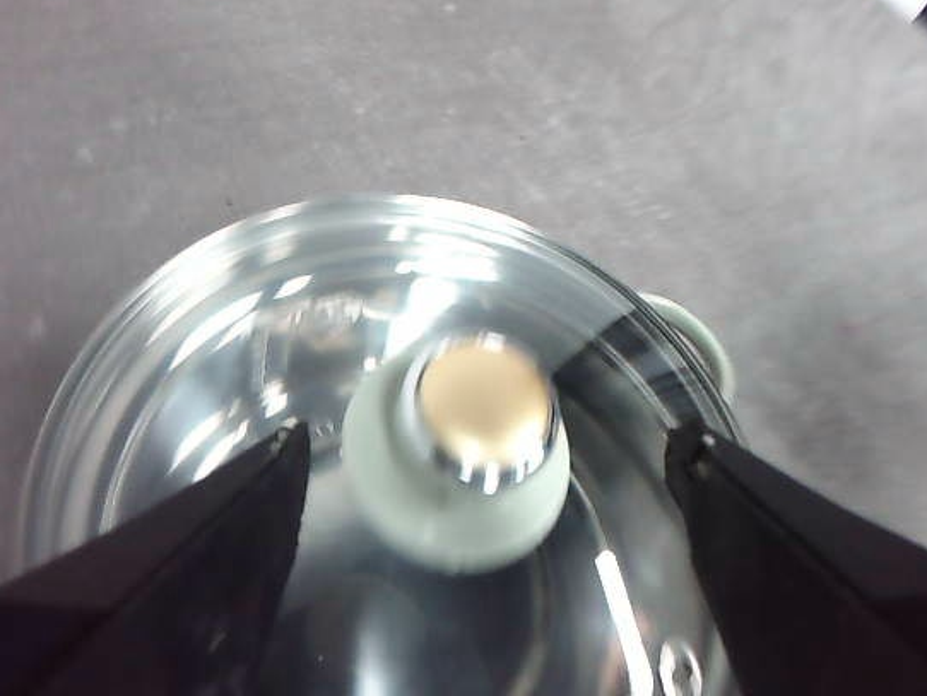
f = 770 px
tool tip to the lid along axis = 8.5 cm
